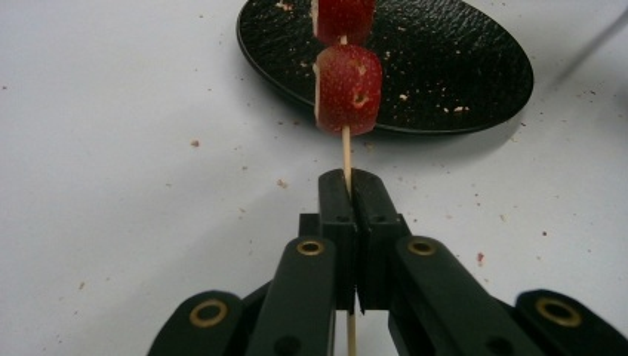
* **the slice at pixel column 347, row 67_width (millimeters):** 18
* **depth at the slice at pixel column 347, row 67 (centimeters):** 9
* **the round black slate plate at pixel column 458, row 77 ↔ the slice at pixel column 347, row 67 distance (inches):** 7
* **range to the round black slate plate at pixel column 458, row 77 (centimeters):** 23
